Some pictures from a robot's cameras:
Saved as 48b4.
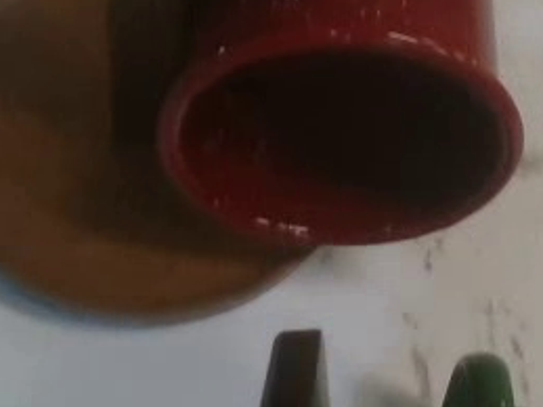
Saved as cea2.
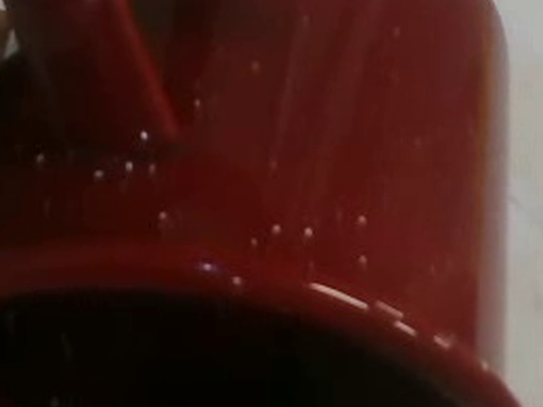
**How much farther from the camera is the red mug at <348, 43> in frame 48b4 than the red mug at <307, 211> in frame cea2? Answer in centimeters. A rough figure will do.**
15cm

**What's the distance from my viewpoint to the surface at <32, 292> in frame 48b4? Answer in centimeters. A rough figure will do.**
40cm

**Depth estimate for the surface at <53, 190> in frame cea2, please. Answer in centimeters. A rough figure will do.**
16cm

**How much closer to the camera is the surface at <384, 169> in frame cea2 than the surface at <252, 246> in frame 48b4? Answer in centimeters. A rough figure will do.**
25cm

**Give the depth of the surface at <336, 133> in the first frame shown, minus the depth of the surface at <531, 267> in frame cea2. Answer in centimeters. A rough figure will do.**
7cm

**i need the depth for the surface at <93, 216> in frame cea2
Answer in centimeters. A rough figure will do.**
15cm

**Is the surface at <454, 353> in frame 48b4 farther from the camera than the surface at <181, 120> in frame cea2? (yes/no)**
yes

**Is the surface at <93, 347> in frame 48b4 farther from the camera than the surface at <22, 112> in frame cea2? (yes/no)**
yes

